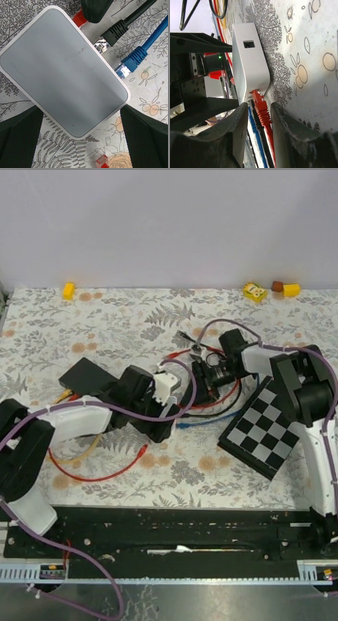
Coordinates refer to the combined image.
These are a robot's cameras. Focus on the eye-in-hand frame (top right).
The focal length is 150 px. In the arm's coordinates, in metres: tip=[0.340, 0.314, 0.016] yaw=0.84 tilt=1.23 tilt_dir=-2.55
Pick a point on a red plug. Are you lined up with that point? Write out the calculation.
Red plug: pixel (262, 112)
Spot straight below the gripper: (272, 100)
Gap right in the picture ≈ 0.011 m (measured in the arm's xy plane; from this camera angle, the point appears left of the landing spot)
Gap up in the picture ≈ 0.001 m
Picture right, in the arm's axes = (cos(yaw), sin(yaw)) = (cos(0.84), sin(0.84)) = (0.667, 0.745)
Picture up, in the arm's axes = (-sin(yaw), cos(yaw)) = (-0.745, 0.667)
Move = gap right × picture right + gap up × picture up = 0.011 × (0.667, 0.745) + 0.001 × (-0.745, 0.667) = (0.007, 0.009) m
Target = tip + move = (0.340, 0.314) + (0.007, 0.009) = (0.347, 0.323) m
Distance to move = √(0.007² + 0.009²) = 0.011 m
Lined up (within 0.02 m)? 0.011 < 0.02, so yes
